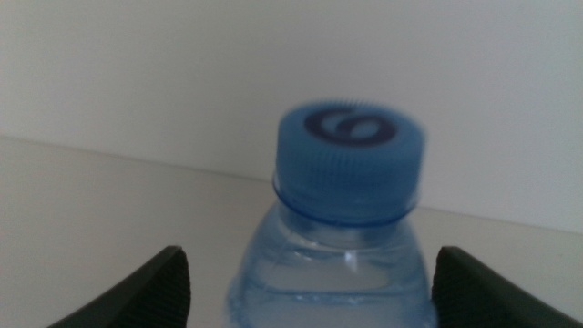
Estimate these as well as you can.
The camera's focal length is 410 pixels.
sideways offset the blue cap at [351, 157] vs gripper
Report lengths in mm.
37 millimeters to the right

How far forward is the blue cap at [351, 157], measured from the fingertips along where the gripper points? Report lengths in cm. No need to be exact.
~19 centimeters

